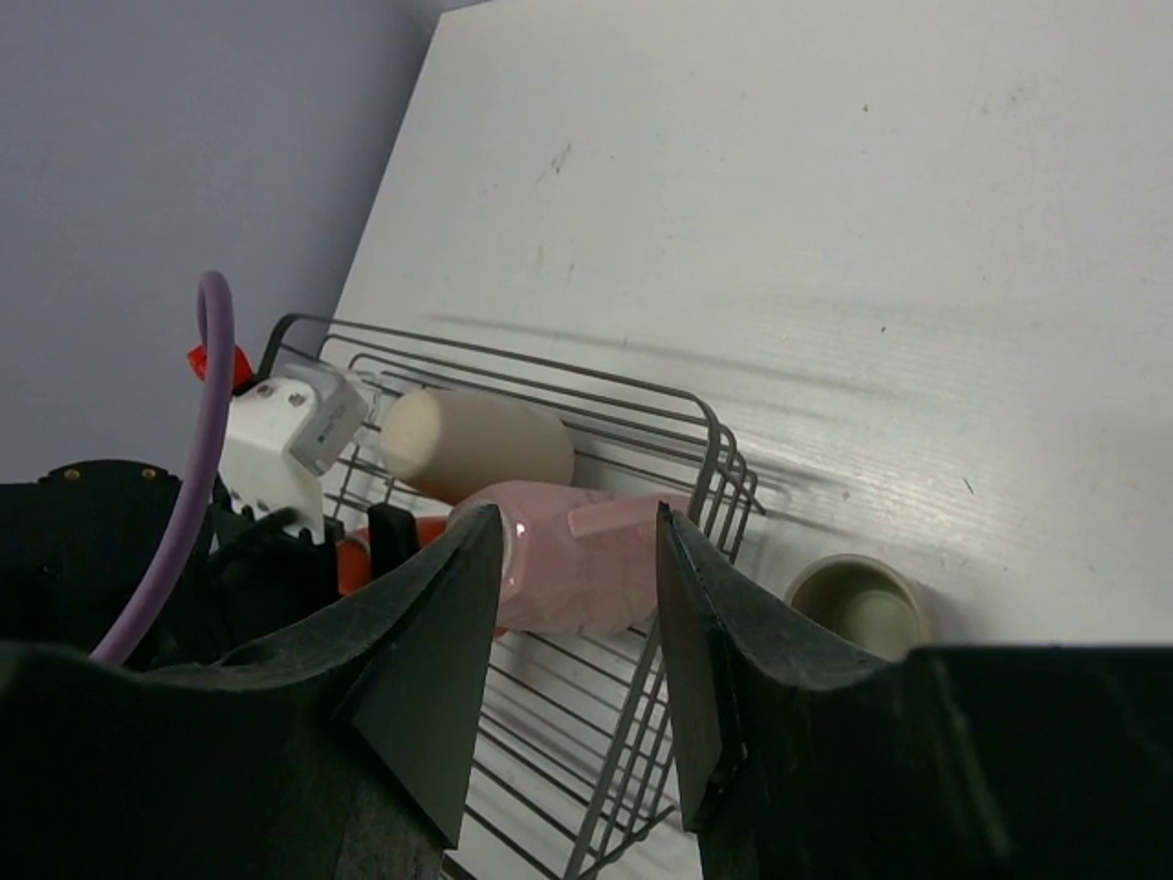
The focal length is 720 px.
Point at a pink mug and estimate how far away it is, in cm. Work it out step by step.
Location: (580, 545)
Edges: (560, 632), (572, 487)
Size in the image = √((572 − 560)² + (632 − 487)²) = 145 px
Actual size ≈ 7.3 cm
Depth = focal length × actual size ÷ size in the image = 720 × 7.3 ÷ 145 = 36.2 cm
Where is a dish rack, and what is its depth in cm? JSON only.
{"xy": [572, 761], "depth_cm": 44.5}
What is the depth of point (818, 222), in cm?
43.5
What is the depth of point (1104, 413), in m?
0.326
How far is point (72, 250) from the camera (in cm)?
58.6
